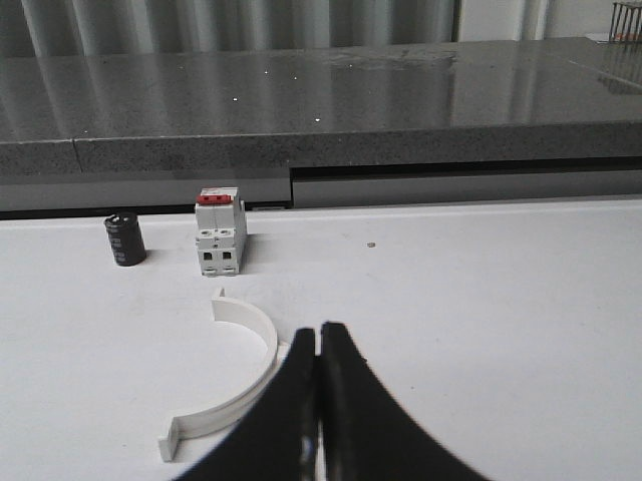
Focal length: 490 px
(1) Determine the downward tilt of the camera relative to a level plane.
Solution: 30 degrees
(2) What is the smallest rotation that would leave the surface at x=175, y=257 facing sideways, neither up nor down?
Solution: 90 degrees
